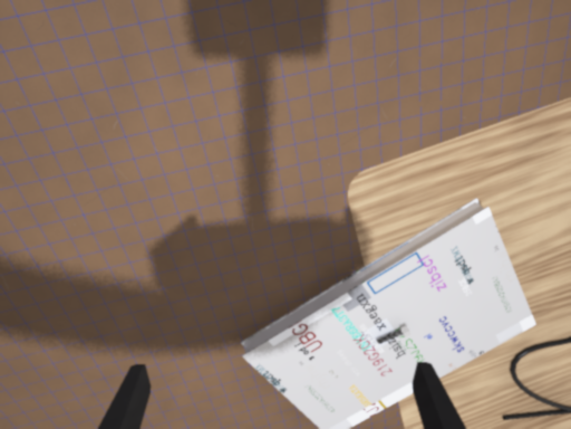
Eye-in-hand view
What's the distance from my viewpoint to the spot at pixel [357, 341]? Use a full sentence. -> From the viewpoint of this photo, the spot at pixel [357, 341] is 31.5 cm away.
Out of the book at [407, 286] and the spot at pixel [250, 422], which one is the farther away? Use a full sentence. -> Comparing how far the book at [407, 286] and the spot at pixel [250, 422] are from the camera, the farther is the spot at pixel [250, 422].
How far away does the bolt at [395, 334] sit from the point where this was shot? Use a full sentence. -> The camera is separated from the bolt at [395, 334] by 31.2 cm.
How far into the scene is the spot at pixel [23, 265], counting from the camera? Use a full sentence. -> The range from the camera to the spot at pixel [23, 265] is 25.4 cm.
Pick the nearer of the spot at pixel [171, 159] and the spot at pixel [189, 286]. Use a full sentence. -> In this photo, of the spot at pixel [171, 159] and the spot at pixel [189, 286], the one closer to the camera is the spot at pixel [171, 159].
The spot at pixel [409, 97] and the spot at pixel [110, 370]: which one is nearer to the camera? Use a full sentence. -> Of the two, the spot at pixel [409, 97] and the spot at pixel [110, 370], the one nearest the camera is the spot at pixel [409, 97].
